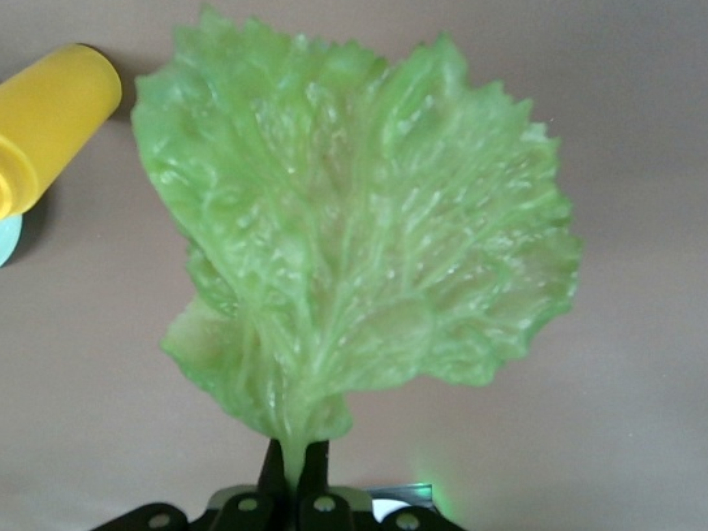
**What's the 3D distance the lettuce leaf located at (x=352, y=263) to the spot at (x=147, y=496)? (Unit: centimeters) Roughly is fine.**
66 centimeters

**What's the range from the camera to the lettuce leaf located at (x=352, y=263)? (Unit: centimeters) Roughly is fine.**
12 centimeters

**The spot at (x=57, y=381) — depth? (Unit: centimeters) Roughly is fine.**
50 centimeters

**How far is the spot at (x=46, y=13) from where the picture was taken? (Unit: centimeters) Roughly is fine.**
31 centimeters

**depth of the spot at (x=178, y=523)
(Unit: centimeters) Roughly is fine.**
11 centimeters

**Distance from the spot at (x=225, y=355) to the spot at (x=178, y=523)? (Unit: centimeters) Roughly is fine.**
4 centimeters

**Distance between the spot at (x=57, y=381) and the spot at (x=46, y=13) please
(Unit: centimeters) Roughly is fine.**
36 centimeters

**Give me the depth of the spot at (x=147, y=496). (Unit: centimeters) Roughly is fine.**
64 centimeters

